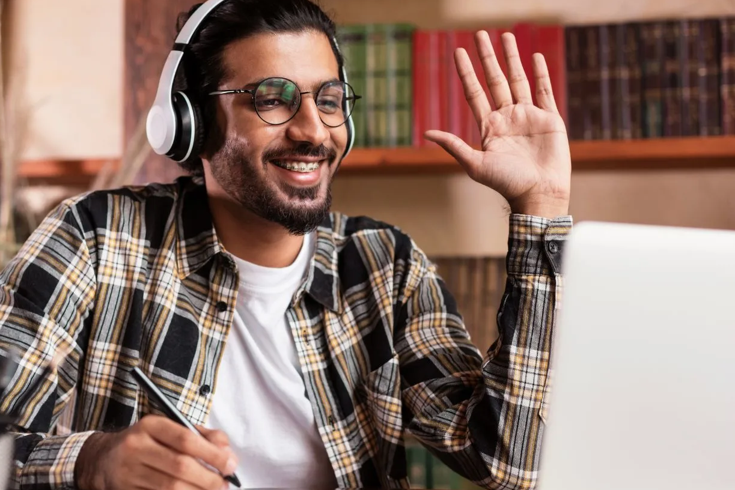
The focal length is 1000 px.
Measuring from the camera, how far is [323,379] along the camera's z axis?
1.52 metres

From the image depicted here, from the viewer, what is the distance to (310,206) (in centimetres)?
156

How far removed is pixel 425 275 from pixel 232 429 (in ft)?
1.30

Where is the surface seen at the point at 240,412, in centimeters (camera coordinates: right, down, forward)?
(-19, 25, 149)

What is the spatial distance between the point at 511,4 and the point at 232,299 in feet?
4.40

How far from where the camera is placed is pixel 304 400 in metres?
1.50

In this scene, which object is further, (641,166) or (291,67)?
(641,166)

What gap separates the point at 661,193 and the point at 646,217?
70 mm

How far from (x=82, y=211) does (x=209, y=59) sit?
0.33m

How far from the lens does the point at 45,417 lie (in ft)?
4.40

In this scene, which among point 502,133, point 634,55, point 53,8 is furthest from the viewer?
point 53,8

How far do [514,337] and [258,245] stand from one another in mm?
468

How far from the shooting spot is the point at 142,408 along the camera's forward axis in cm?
146

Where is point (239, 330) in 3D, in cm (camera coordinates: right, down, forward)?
(-20, 13, 153)

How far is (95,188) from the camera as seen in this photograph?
7.69 ft

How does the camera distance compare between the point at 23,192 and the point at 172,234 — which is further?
the point at 23,192

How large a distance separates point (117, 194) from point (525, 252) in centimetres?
64

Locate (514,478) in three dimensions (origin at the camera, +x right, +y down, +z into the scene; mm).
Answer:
(196, 312, 1333)

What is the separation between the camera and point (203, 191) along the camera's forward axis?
64.5 inches

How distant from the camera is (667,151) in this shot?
222 cm

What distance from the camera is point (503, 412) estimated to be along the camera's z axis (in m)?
1.34

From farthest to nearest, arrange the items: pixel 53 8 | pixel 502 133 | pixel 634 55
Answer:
pixel 53 8 > pixel 634 55 > pixel 502 133

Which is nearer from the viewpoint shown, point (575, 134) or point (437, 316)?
point (437, 316)
